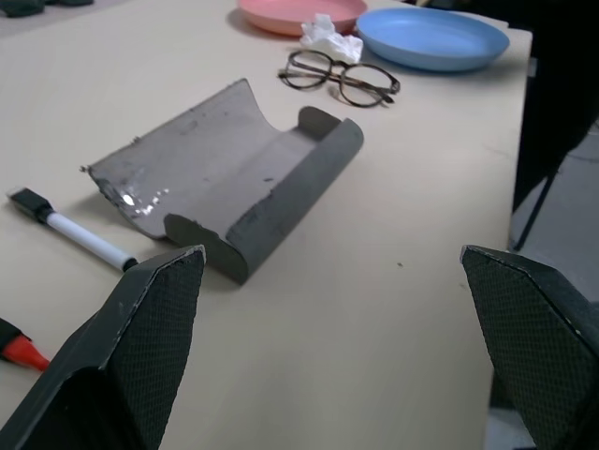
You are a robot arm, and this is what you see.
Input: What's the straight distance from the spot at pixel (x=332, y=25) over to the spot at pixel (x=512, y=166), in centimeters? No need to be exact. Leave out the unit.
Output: 27
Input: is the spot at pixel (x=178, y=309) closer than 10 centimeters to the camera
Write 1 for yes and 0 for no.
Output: 1
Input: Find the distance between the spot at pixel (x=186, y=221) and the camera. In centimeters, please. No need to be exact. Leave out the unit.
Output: 19
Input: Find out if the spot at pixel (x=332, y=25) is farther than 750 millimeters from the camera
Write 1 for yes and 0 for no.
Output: 0
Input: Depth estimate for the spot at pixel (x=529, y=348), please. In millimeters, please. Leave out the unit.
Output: 72
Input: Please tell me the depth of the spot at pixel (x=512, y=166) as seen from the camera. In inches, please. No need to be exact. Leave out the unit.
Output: 12
